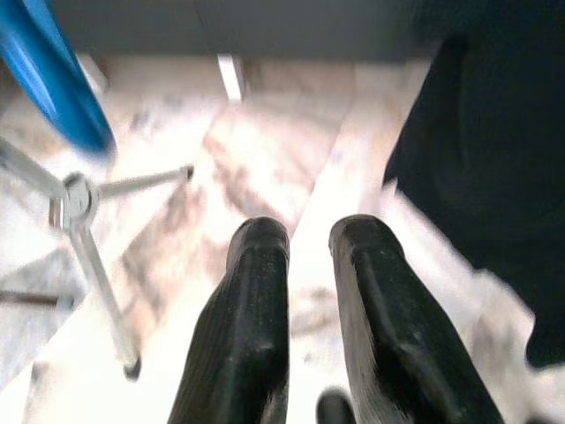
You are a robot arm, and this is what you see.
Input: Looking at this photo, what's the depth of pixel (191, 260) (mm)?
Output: Approximately 788 mm.
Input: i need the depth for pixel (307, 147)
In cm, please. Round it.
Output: I'd estimate 87 cm.
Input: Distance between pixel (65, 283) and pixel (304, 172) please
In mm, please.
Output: Somewhere around 590 mm.
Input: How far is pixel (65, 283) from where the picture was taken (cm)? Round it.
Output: Estimated at 79 cm.
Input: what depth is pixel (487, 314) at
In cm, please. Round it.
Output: Depth: 68 cm.
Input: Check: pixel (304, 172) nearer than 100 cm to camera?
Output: Yes
